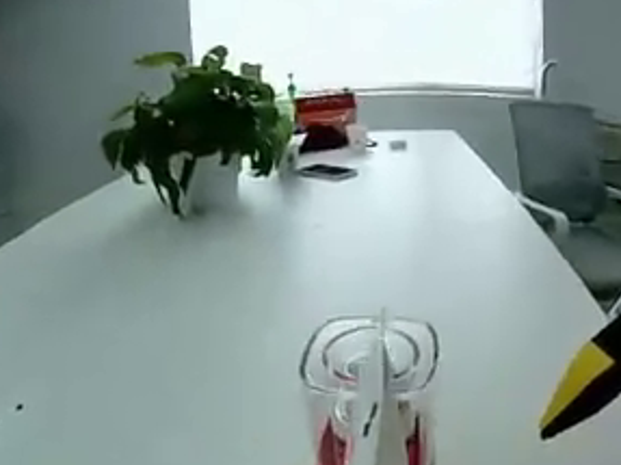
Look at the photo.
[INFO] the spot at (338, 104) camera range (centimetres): 158
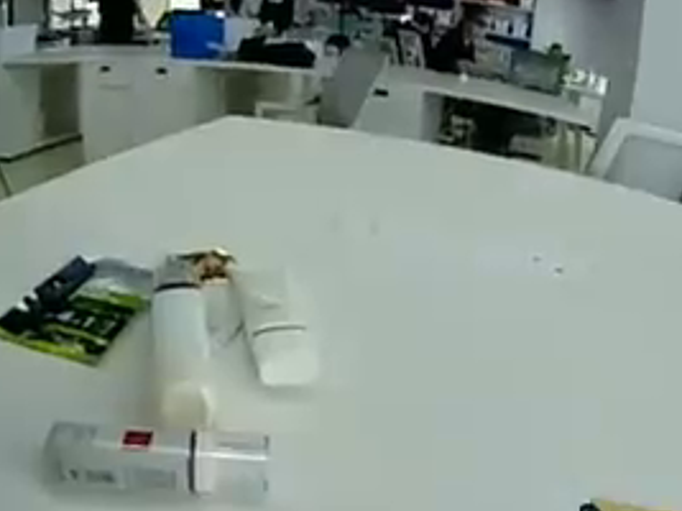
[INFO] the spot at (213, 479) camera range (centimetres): 26
